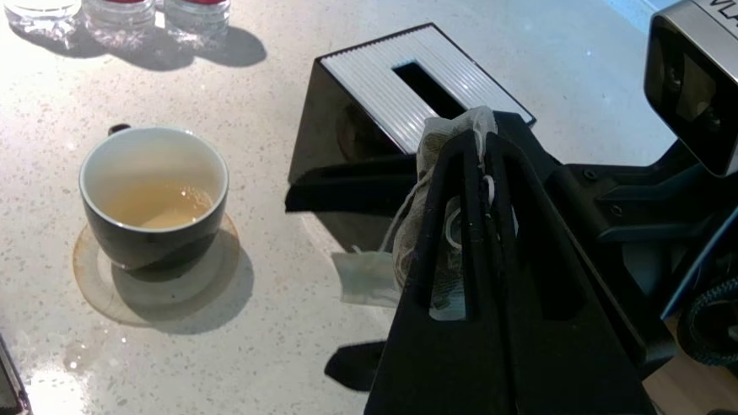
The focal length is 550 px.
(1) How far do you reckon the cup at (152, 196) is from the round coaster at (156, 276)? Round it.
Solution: 0.06 meters
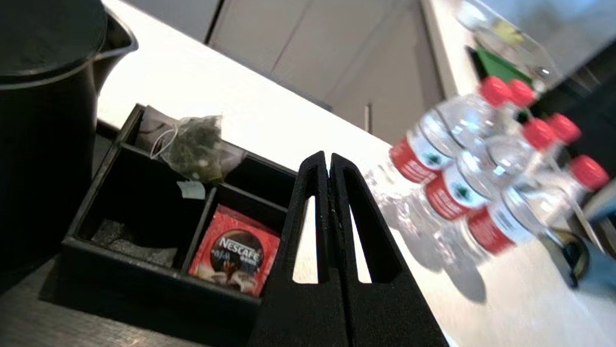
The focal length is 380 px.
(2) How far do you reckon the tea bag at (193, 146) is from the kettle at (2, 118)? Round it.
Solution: 0.13 meters
